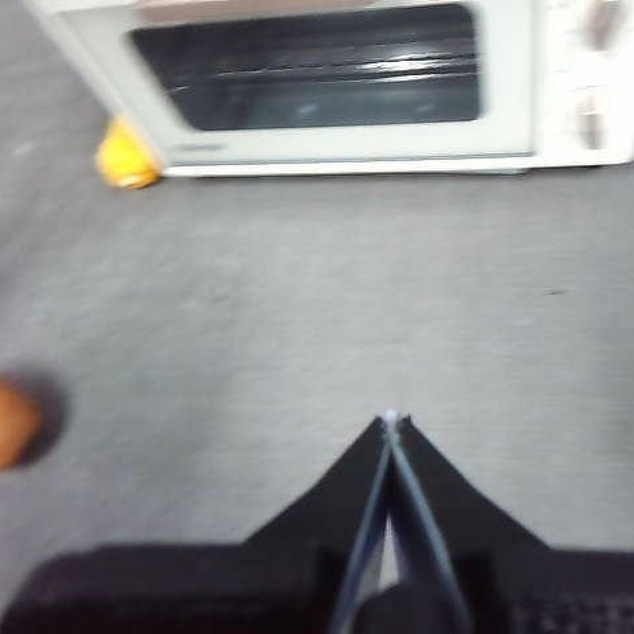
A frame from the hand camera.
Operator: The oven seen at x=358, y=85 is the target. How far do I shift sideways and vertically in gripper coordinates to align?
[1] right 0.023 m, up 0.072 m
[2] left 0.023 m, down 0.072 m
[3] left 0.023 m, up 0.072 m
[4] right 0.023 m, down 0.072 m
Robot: 3
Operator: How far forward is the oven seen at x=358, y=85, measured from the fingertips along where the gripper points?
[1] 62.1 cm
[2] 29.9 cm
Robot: 2
